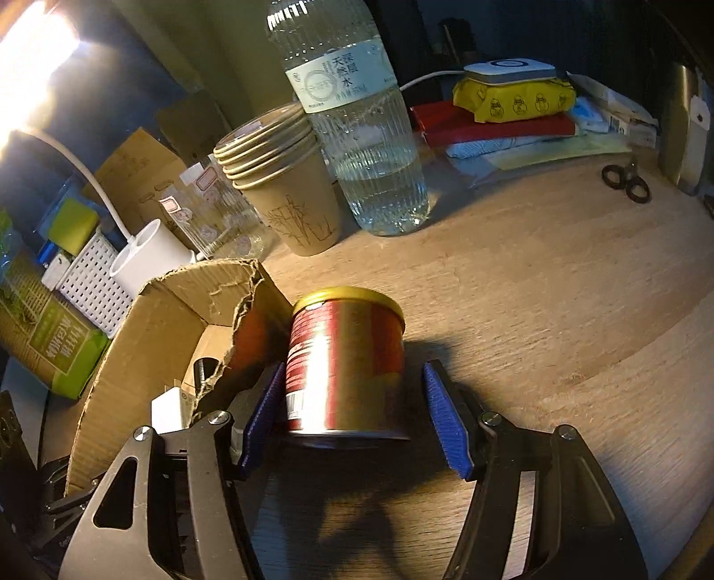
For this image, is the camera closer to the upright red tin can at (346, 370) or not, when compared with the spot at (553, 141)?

yes

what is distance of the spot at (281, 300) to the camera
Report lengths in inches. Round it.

5 inches

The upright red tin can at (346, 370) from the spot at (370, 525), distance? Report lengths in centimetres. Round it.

8 centimetres

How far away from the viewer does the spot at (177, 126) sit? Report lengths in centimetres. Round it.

20 centimetres

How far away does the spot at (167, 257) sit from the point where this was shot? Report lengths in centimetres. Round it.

25 centimetres

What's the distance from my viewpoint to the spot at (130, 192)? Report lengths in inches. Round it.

9 inches

